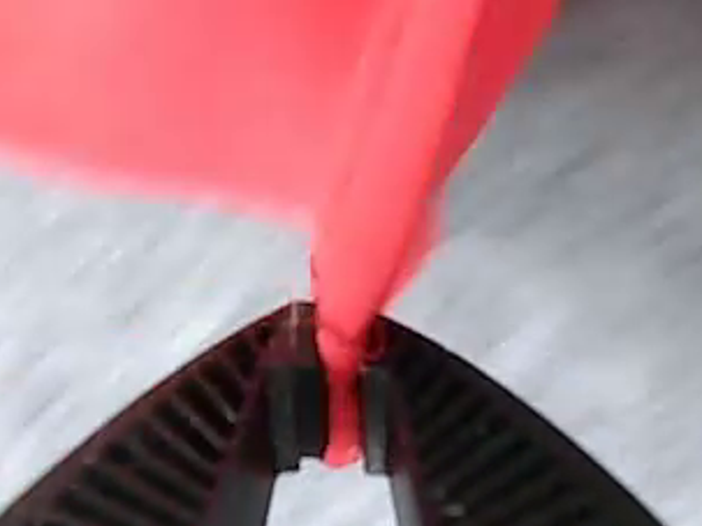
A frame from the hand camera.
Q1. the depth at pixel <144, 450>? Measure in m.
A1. 0.103 m

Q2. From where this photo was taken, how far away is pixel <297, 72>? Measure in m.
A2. 0.156 m

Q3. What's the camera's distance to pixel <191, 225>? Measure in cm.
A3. 18.0 cm

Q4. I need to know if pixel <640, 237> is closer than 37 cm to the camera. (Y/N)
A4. Y

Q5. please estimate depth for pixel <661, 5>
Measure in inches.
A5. 6.1 in

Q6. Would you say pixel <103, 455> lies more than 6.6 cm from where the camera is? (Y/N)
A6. Y

